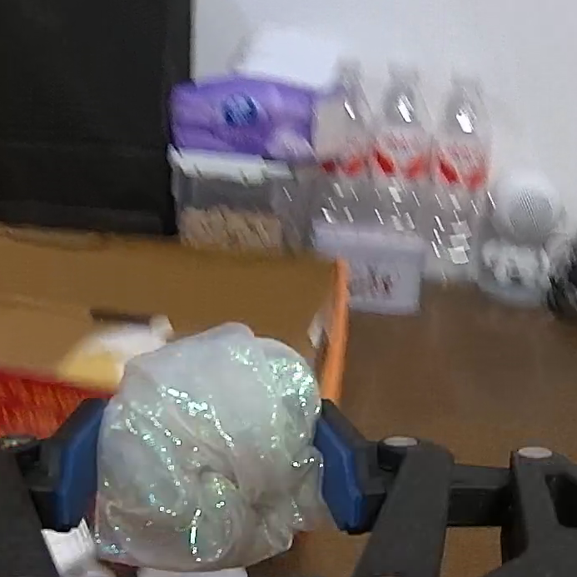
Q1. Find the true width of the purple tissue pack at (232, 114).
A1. 7.0 cm

